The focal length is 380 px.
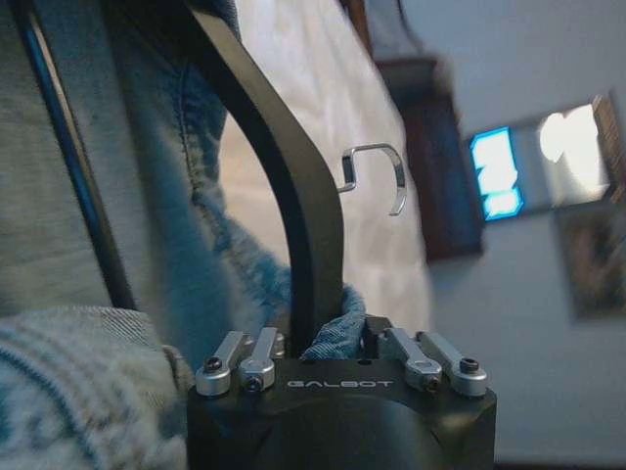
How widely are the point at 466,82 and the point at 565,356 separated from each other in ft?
6.901

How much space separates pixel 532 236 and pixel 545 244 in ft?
0.309

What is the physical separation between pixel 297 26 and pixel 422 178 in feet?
7.461

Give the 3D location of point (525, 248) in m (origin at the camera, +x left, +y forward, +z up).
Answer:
(-1.535, 2.685, -0.076)

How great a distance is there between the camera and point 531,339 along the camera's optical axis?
2.669 metres

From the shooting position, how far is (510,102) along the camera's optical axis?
2.774 metres

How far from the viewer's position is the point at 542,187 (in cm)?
266.9

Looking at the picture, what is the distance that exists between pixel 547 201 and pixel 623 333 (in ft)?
3.167

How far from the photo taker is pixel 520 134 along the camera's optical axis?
8.930 feet

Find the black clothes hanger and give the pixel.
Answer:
(283,185)

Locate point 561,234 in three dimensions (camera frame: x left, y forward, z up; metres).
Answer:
(-1.732, 2.590, 0.020)

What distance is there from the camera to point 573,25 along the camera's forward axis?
2.595 m

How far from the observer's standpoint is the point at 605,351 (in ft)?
8.156

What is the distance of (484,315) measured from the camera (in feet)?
9.227

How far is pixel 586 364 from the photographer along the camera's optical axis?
8.285 feet
